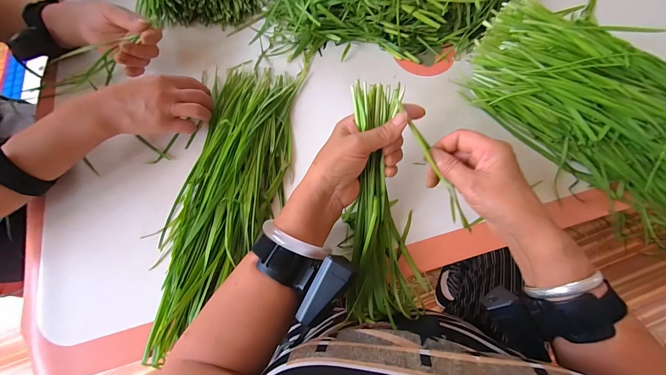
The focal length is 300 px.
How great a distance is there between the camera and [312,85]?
0.446 meters

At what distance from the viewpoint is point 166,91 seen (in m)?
0.350

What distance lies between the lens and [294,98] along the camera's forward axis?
43.2cm

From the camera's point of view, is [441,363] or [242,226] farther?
[242,226]

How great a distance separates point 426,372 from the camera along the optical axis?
0.675 feet

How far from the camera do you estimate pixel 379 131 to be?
290 millimetres

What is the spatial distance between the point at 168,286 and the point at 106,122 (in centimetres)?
20.5

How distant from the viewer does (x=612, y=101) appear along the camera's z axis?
0.333 m

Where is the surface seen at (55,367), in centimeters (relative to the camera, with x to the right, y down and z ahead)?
(-28.6, 18.5, 30.4)

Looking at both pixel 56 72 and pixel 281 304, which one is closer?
pixel 281 304

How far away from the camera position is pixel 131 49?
39.8 cm

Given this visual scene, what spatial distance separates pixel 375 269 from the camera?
335 mm

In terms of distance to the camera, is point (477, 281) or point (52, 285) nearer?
point (52, 285)

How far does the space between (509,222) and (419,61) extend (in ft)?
0.969

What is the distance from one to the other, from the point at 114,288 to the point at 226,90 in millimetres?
294

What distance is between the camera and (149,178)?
388 mm

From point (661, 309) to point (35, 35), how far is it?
1839mm

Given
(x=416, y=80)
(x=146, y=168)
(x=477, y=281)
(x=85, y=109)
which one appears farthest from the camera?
(x=477, y=281)

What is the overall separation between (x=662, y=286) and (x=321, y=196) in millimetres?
1426

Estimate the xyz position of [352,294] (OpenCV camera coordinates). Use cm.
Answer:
(2.2, 11.7, 32.3)

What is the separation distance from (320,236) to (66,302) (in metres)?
0.308

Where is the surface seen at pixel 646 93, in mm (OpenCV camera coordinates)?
(356, -106, 335)

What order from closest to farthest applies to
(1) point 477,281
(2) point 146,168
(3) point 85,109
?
(3) point 85,109, (2) point 146,168, (1) point 477,281
